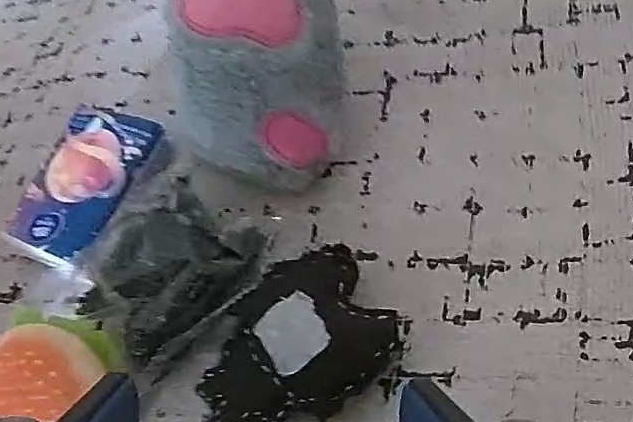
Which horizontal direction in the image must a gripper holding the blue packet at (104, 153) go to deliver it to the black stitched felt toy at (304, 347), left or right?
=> right
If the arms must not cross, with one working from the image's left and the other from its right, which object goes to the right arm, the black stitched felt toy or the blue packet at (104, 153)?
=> the black stitched felt toy
